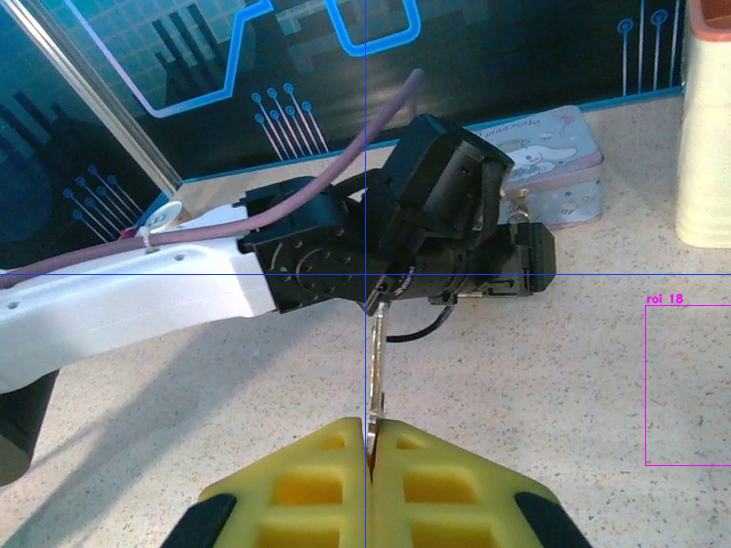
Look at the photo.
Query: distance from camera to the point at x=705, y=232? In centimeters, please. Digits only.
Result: 40.3
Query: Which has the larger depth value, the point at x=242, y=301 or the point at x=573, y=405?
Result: point at x=573, y=405
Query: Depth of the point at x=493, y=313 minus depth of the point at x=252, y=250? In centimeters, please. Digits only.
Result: 20.1
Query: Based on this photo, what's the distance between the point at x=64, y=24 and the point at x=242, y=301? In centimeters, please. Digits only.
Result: 88.4
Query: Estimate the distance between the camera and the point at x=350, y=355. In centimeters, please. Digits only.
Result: 49.0
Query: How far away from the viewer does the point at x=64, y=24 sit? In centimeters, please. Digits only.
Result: 82.2
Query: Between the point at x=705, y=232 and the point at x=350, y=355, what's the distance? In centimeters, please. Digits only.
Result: 36.1
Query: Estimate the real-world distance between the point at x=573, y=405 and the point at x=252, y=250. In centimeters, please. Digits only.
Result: 28.6
